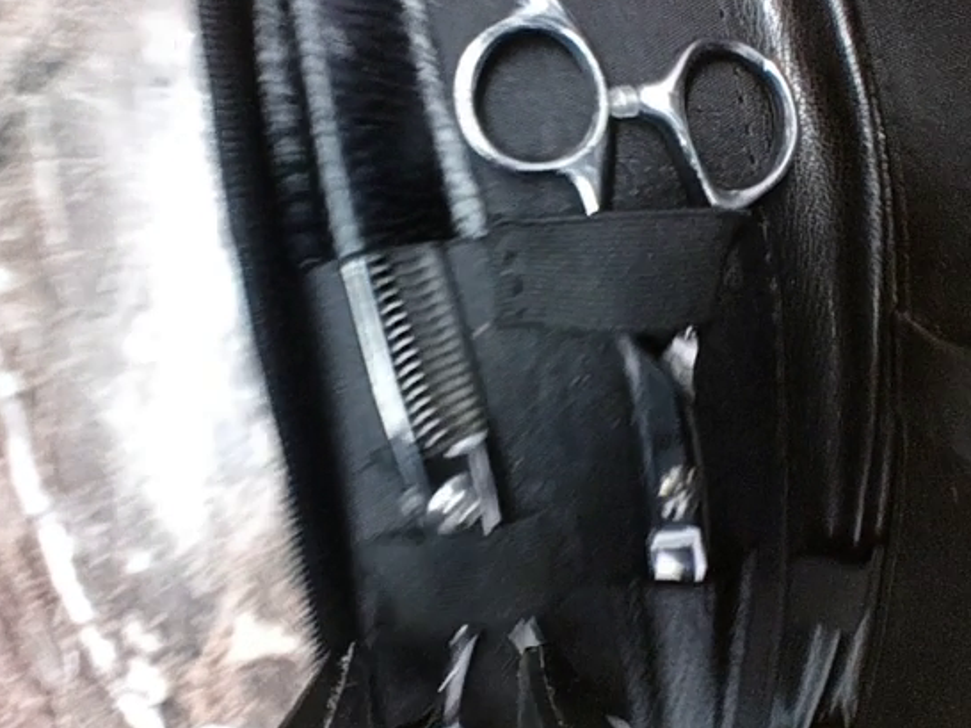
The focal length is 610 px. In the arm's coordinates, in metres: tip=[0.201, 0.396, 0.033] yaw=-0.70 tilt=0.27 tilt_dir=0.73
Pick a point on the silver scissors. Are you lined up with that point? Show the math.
Silver scissors: pixel (655, 102)
Where the gripper would land: (443, 645)
Error right in the picture ≈ 0.033 m
Error up in the picture ≈ 0.092 m
Picture right, in the arm's axes = (cos(yaw), sin(yaw)) = (cos(-0.70), sin(-0.70)) = (0.765, -0.644)
Picture up, in the arm's axes = (-sin(yaw), cos(yaw)) = (0.644, 0.765)
Move = error right × picture right + error up × picture up = 0.033 × (0.765, -0.644) + 0.092 × (0.644, 0.765) = (0.084, 0.049) m
New position = tip + move = (0.201, 0.396) + (0.084, 0.049) = (0.285, 0.445) m
Distance to move = √(0.084² + 0.049²) = 0.097 m
Lined up (within 0.02 m)? 0.097 ≥ 0.02, so no
